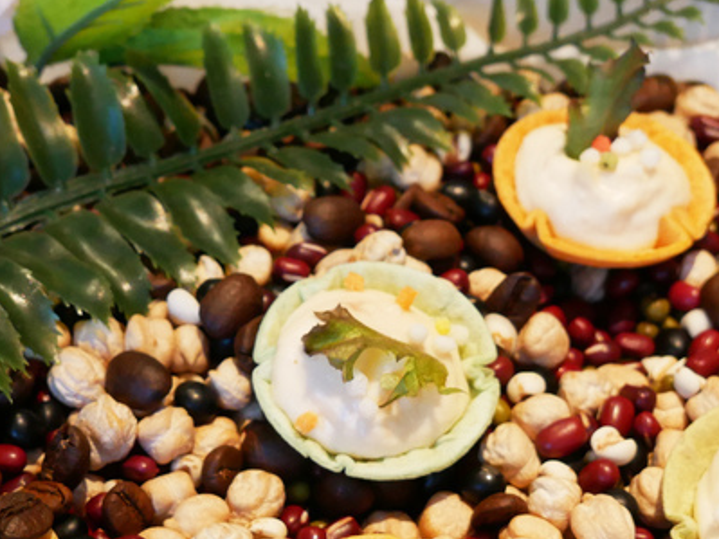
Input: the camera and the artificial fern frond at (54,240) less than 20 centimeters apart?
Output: No
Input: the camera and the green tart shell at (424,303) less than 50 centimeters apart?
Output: Yes
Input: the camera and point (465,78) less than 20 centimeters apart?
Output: No
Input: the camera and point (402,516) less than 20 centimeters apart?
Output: No
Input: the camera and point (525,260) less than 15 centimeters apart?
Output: No
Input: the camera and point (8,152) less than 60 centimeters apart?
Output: Yes
